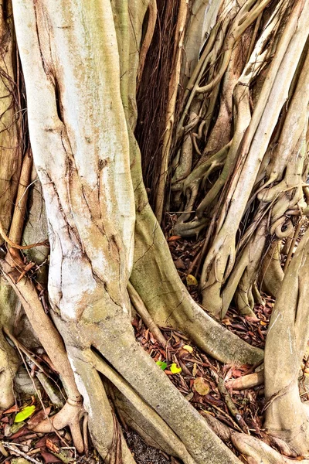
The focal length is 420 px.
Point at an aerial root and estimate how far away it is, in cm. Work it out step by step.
Position in the image: (65, 421)
Edge pixels: (40, 422), (79, 423)
Apparent size = sqrt((79 - 40)**2 + (423 - 422)**2) = 39 px
Actual size ~ 12.5 cm
Distance = focal length * actual size / apparent size = 420 * 12.5 / 39 = 134.6 cm
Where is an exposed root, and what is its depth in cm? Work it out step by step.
Position in the image: (145, 315)
Edge pixels: (127, 284), (164, 346)
Apparent size = sqrt((164 - 127)**2 + (346 - 284)**2) = 72 px
Actual size ~ 27.1 cm
Distance = focal length * actual size / apparent size = 420 * 27.1 / 72 = 158.1 cm
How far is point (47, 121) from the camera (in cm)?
108.3
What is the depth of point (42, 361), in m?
1.428
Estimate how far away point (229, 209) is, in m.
1.723
